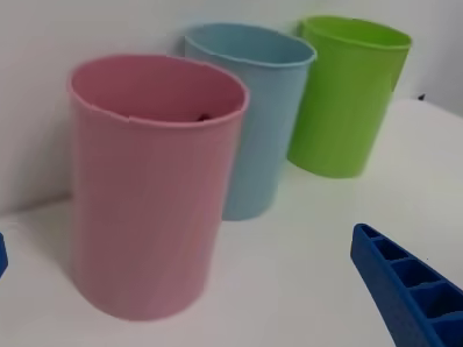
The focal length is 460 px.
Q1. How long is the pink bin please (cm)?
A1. 26.6 centimeters

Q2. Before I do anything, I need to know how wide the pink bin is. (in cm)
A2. 14.1 centimeters

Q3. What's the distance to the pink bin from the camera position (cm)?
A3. 38.0 centimeters

